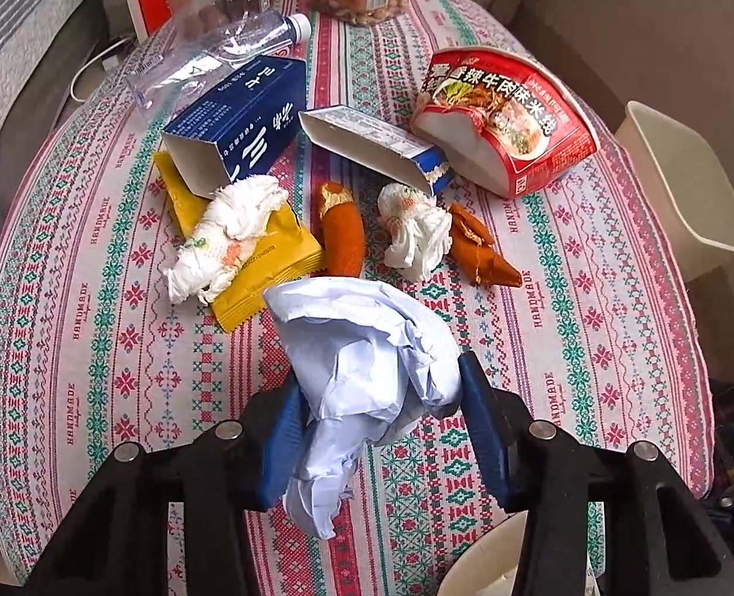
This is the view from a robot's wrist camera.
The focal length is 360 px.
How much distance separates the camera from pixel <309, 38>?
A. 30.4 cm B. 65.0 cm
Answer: A. 30.4 cm
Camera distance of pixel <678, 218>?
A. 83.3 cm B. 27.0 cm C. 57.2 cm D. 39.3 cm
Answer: B. 27.0 cm
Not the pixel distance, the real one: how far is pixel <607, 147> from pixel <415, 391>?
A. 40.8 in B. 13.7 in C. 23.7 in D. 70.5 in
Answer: B. 13.7 in
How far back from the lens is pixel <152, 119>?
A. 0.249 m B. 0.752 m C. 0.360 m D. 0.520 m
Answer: A. 0.249 m
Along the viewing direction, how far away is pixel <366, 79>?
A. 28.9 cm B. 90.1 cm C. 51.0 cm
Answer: A. 28.9 cm
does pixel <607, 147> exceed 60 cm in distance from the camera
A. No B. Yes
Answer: A. No
